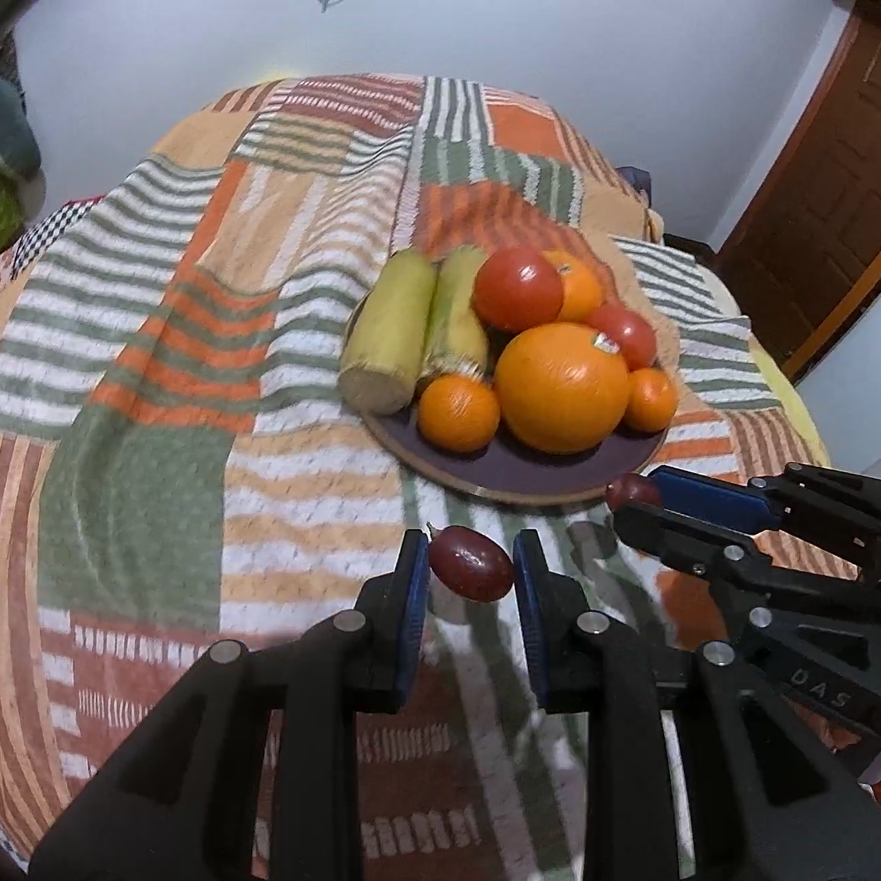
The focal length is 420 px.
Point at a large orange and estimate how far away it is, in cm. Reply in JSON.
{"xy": [561, 377], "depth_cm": 17.5}
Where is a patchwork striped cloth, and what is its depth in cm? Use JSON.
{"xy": [154, 475], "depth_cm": 14.9}
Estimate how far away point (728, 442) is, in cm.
24.9
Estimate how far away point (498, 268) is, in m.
0.20
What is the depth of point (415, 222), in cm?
31.0
